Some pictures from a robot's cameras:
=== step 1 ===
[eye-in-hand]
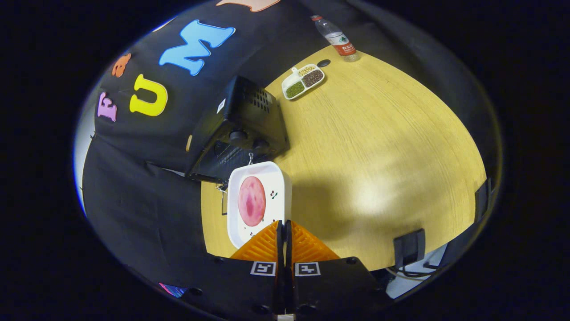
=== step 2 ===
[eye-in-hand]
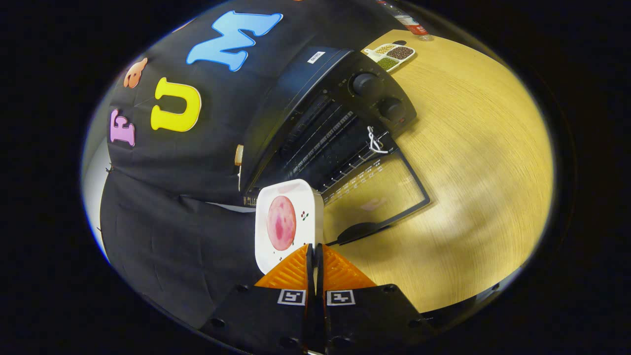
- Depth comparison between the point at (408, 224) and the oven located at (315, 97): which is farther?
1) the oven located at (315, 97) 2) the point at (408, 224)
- 2
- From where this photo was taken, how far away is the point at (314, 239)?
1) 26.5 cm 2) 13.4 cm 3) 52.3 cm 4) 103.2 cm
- 2
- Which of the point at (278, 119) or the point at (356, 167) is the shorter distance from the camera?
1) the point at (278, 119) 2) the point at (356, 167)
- 1
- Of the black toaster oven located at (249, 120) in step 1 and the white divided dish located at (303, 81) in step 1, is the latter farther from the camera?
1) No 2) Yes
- 2
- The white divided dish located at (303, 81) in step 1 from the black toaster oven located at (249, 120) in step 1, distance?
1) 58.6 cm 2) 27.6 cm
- 2
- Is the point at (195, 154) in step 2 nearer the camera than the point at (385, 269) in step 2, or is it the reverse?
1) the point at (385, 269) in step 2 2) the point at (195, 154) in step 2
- 1
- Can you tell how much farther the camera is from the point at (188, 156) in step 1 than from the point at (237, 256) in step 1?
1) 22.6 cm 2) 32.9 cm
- 2
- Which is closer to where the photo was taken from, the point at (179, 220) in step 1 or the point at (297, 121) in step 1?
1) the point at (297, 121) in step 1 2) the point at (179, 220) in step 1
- 1
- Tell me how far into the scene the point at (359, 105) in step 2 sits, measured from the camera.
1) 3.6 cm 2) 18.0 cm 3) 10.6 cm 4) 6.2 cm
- 2
